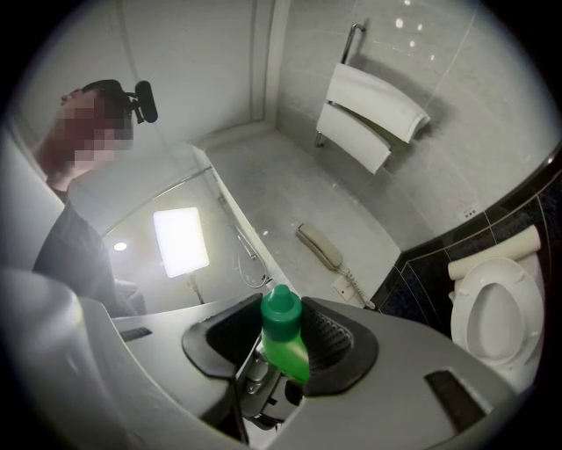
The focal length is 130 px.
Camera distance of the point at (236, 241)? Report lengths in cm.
I'd estimate 106.3 cm.
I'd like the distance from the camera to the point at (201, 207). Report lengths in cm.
116.9 cm or so.
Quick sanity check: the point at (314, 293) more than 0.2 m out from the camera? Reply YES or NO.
YES
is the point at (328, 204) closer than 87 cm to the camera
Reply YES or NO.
YES
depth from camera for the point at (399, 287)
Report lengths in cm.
49.8 cm or so.
